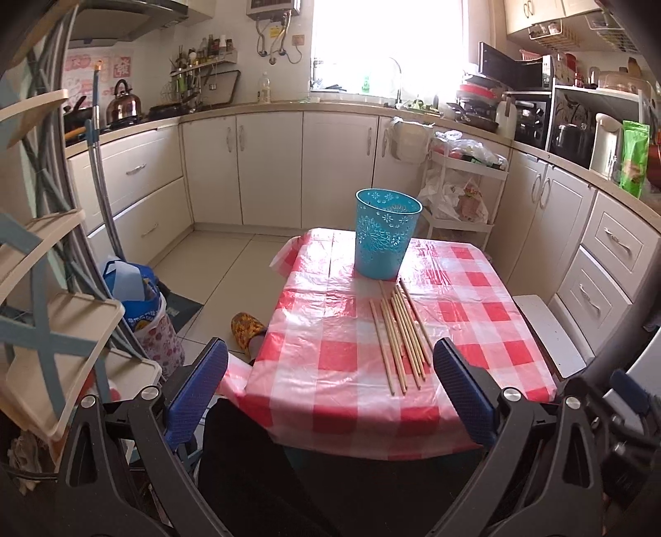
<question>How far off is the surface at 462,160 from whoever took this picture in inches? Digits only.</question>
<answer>33.8</answer>
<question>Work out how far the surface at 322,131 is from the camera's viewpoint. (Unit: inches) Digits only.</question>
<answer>44.0</answer>
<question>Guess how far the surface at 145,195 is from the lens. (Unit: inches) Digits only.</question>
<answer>39.1</answer>
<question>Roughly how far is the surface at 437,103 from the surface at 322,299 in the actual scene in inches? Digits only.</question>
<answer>61.1</answer>
